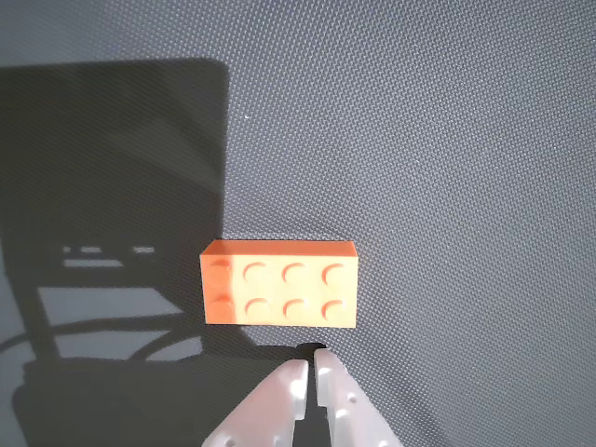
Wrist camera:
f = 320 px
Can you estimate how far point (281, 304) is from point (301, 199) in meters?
0.026 m
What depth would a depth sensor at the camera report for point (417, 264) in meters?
0.080 m
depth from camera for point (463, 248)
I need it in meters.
0.079 m
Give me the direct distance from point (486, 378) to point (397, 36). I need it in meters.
0.087 m
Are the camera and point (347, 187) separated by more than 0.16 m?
no
